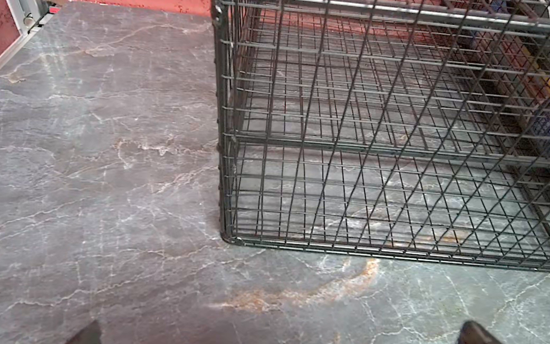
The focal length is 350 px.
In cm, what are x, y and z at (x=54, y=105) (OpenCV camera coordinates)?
(-17.6, -5.0, 28.3)

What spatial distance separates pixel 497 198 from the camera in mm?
258

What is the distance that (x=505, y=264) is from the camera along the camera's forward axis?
22.9 centimetres

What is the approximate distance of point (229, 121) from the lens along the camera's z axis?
15.0cm

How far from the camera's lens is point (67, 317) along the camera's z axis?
0.189 meters

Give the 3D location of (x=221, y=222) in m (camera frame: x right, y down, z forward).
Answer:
(-0.031, 0.027, 0.211)

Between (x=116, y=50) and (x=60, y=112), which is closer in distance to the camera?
(x=60, y=112)

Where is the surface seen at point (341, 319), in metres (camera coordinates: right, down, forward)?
(0.036, 0.074, 0.200)

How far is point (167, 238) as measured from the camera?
22.0 centimetres

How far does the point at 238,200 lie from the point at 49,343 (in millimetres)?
120

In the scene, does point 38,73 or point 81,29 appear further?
point 81,29

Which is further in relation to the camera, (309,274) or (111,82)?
(111,82)

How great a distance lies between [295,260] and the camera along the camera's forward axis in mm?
219

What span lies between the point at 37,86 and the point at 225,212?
214 mm

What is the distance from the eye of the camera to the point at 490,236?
24.1cm

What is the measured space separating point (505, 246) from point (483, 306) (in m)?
0.048

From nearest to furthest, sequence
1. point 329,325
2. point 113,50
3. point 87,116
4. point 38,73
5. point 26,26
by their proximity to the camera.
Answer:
point 329,325 → point 87,116 → point 38,73 → point 113,50 → point 26,26

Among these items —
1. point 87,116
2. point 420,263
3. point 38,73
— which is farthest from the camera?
point 38,73

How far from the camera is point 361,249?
0.736 feet

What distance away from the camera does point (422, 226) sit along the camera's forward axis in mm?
237

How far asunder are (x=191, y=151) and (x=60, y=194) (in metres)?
0.087

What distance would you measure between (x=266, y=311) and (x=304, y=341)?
0.024m

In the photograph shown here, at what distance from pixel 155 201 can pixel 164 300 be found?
0.063 m
